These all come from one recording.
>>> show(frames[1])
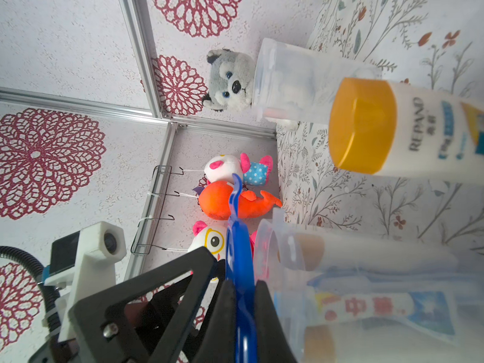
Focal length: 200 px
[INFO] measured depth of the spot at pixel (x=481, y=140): 0.090 metres.
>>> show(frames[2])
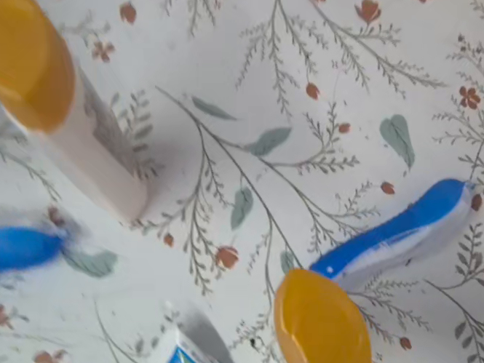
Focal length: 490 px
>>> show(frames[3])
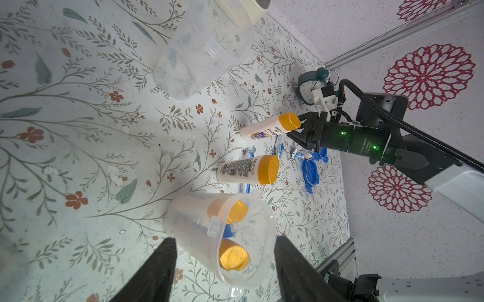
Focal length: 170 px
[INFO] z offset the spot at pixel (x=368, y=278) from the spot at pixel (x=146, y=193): 0.166 metres.
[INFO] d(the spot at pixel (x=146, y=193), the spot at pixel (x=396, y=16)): 0.916 metres.
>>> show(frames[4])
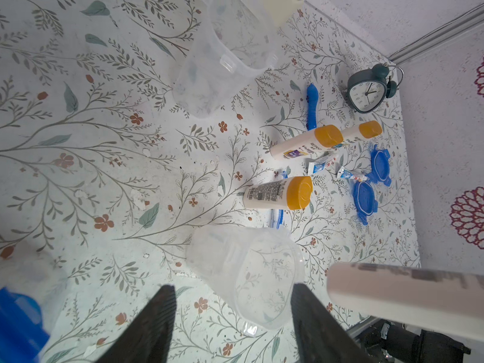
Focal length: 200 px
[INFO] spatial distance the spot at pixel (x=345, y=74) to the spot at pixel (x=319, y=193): 0.308 metres.
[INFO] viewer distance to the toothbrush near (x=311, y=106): 0.424 metres.
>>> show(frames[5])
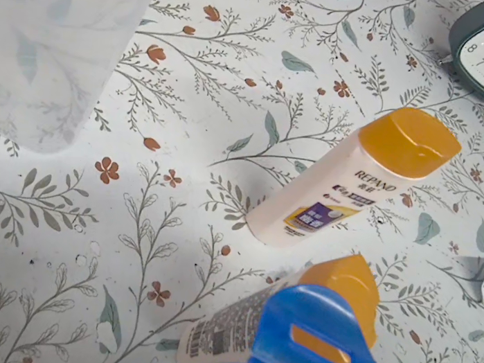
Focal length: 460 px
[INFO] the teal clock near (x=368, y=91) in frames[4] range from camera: 0.490 metres.
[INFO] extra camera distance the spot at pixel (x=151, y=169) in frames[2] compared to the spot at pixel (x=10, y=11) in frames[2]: 0.113 metres.
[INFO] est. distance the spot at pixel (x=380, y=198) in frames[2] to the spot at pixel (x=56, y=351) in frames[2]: 0.183 metres.
